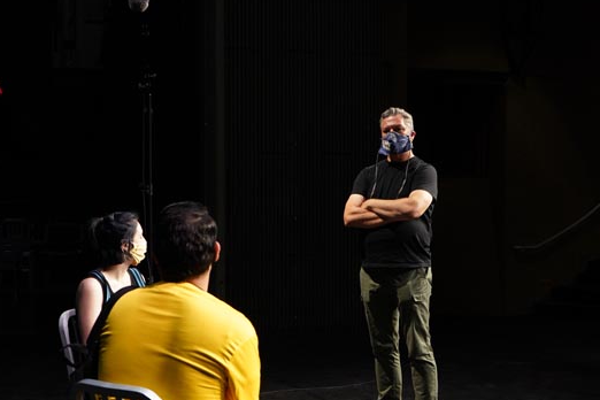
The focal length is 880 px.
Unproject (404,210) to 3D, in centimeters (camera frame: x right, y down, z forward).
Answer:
(49, 5, 416)

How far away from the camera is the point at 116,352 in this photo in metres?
2.15

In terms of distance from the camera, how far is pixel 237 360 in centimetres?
213

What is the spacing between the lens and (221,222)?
789 cm

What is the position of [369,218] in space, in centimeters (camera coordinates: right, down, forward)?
(33, 9, 424)

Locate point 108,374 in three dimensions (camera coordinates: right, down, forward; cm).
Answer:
(-47, 43, 216)

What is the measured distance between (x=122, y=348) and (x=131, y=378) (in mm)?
76

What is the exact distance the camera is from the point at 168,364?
211 centimetres

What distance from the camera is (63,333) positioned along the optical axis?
332 centimetres

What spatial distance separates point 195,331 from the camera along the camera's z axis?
2.10m

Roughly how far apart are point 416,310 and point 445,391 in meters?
1.62

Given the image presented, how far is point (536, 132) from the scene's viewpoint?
982 centimetres

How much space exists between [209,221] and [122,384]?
46 centimetres

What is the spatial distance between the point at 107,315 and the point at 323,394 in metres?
3.37

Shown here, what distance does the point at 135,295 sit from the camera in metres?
2.20

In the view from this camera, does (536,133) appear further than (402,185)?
Yes

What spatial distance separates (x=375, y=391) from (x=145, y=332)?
366cm

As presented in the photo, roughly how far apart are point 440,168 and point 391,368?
5.84 meters

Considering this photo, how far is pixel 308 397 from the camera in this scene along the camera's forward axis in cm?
540
